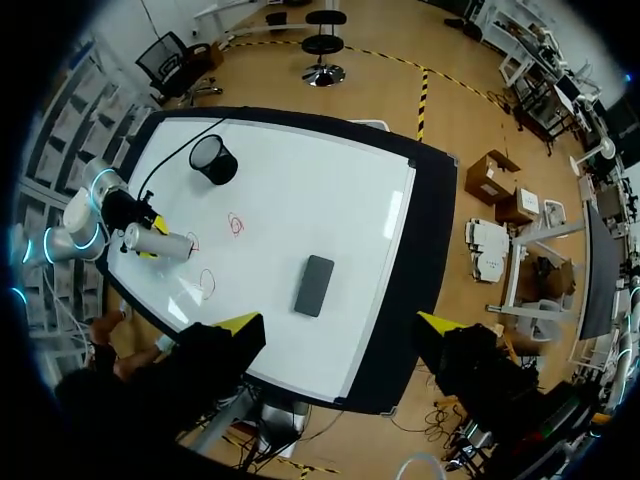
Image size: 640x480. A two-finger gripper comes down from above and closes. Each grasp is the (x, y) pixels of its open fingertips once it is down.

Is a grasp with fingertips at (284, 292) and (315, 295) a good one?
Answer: No

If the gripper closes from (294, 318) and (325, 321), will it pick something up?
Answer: No

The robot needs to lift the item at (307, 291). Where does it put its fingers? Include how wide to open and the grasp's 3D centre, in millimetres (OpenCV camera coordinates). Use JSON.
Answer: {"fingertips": [[298, 280], [332, 290]], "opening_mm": 69, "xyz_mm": [-37, 88, 405]}

